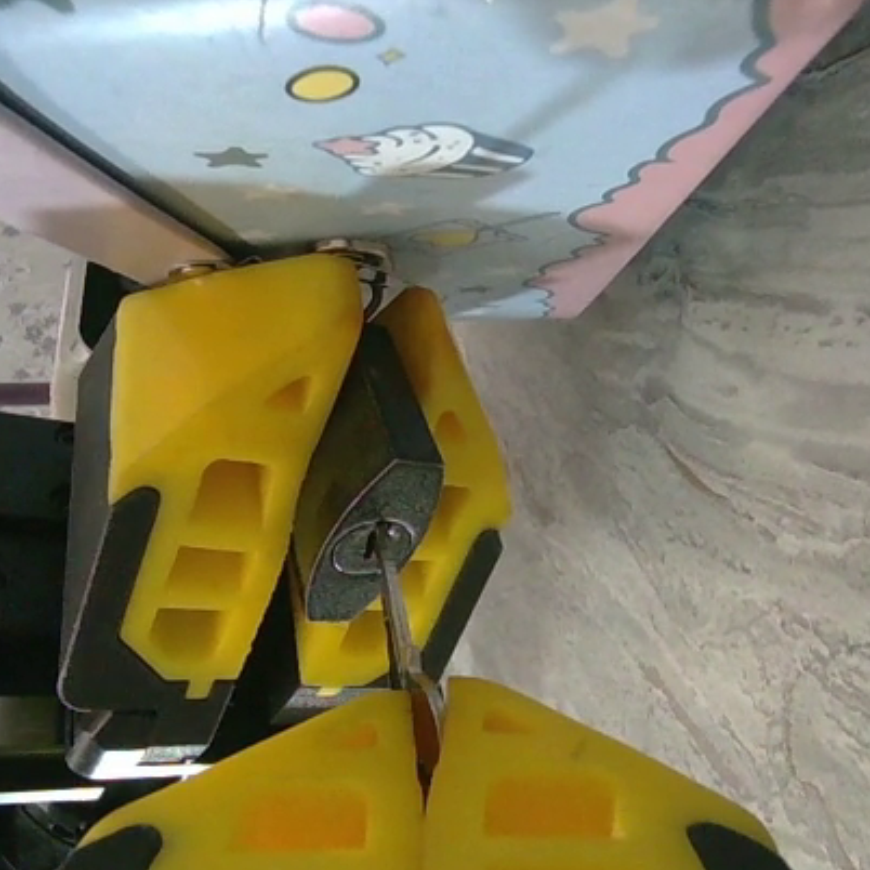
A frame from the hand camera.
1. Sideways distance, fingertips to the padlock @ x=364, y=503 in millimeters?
7 mm left
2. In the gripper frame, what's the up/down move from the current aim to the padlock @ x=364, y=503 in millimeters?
17 mm up
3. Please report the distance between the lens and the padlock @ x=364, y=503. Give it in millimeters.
104 mm
